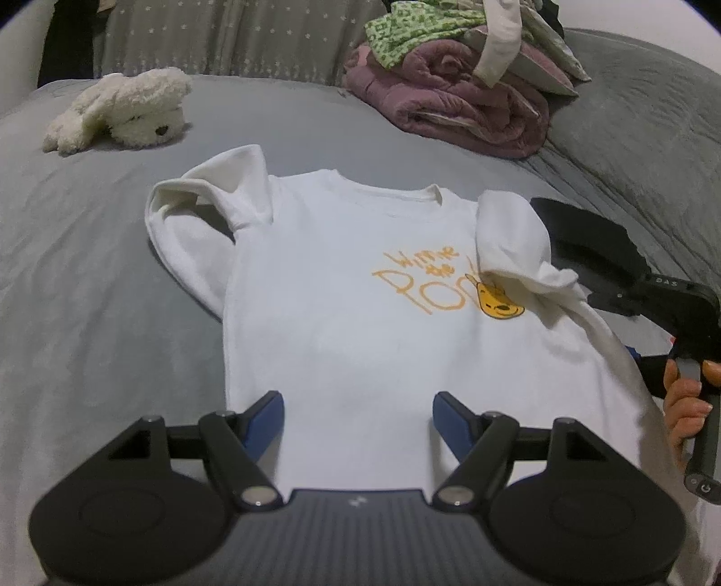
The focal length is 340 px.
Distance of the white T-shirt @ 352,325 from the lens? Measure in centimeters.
roughly 20.7cm

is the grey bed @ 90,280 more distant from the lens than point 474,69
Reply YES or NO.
NO

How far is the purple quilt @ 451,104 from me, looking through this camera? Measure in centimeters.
roughly 72.0cm

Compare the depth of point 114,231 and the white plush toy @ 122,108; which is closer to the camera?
point 114,231

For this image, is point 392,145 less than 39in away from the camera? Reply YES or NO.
YES

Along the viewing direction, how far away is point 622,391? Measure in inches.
roughly 9.2in

